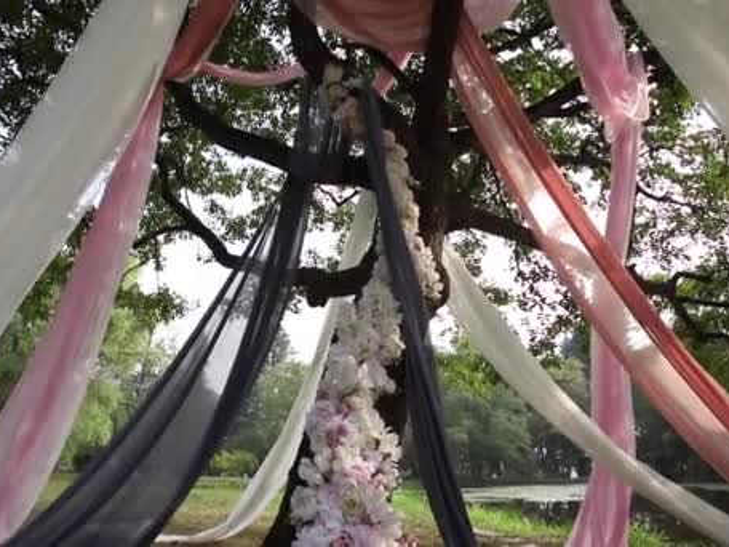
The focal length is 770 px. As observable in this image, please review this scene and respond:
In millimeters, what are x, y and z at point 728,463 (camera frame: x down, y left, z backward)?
(549, -1054, -2224)

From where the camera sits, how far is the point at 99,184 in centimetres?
241

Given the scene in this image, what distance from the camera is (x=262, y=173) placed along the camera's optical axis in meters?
6.17

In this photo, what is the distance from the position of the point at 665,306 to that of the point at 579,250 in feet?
9.31

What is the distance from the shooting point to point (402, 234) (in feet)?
7.78

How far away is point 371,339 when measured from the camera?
2420 millimetres

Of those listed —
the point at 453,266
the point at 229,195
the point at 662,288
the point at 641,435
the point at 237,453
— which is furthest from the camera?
the point at 641,435

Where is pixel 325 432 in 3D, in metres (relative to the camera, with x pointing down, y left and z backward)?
(0.47, 0.11, -2.25)

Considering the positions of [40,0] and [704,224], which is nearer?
[40,0]

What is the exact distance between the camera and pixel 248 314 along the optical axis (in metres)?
2.28

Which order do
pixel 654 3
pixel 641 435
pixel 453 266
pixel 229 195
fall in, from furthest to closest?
pixel 641 435 > pixel 229 195 > pixel 453 266 > pixel 654 3

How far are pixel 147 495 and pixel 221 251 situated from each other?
193cm

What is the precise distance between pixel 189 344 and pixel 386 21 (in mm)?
1581

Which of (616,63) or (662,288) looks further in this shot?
(662,288)

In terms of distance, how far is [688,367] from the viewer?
2.28 m

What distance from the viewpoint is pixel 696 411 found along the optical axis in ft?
7.50

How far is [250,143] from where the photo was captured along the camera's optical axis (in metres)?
3.15

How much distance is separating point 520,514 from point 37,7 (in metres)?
6.59

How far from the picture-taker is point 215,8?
2864 millimetres

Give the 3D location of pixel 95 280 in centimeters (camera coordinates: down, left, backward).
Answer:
(3, 95, -272)

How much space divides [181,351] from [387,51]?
175 cm

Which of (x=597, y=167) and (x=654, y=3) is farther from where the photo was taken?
(x=597, y=167)

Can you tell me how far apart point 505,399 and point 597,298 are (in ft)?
24.2
